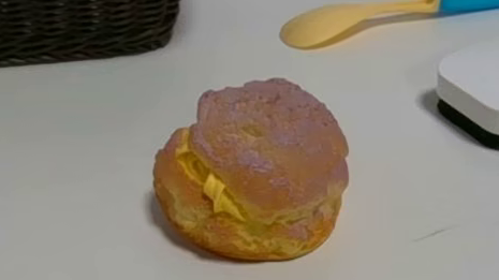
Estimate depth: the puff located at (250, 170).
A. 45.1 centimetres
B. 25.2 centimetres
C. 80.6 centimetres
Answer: B.
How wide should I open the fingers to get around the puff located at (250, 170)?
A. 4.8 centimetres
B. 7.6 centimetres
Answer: B.
